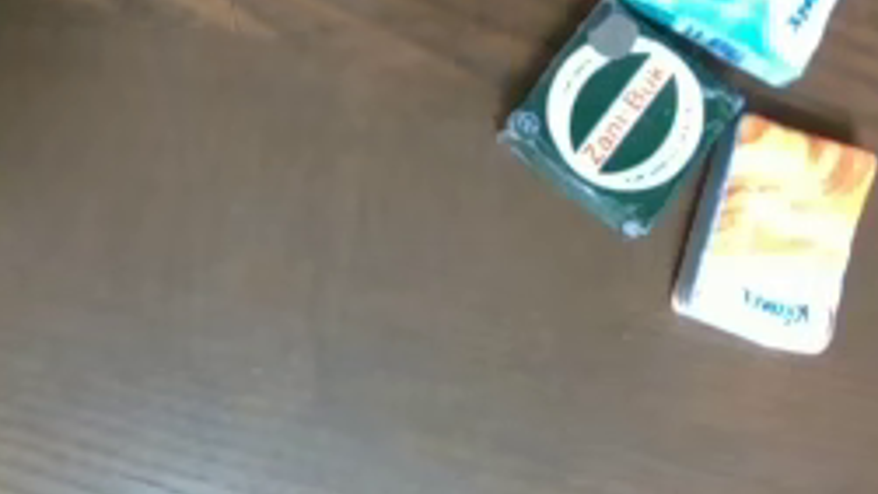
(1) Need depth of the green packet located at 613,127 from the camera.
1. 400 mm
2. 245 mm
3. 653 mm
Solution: 1
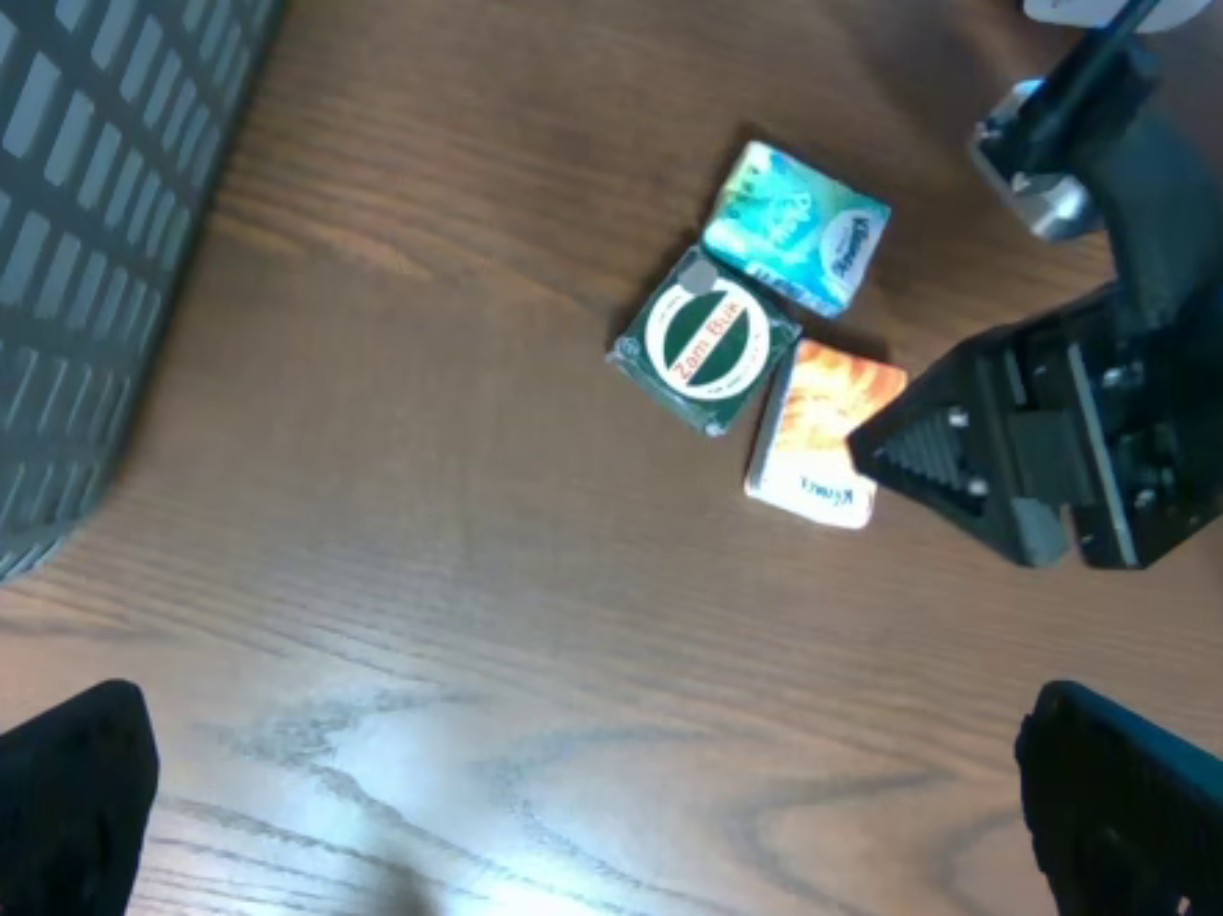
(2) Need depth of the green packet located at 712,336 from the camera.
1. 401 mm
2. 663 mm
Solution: 1
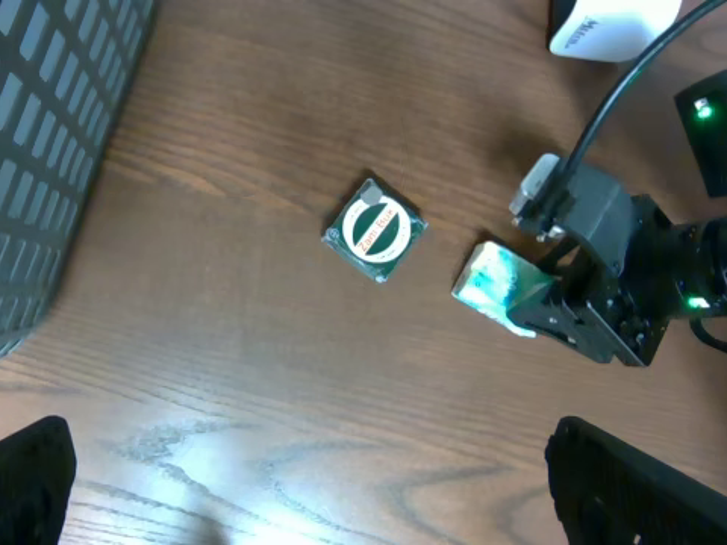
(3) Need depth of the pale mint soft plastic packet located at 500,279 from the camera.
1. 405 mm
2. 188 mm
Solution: 1
